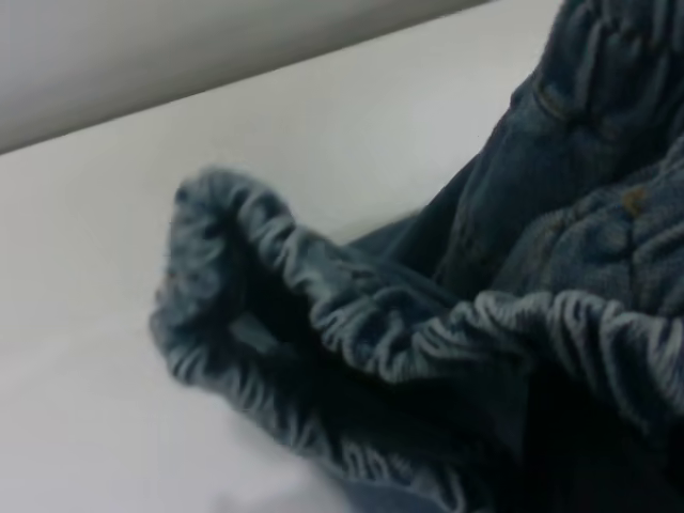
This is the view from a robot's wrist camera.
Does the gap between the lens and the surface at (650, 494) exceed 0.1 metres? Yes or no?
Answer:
No.
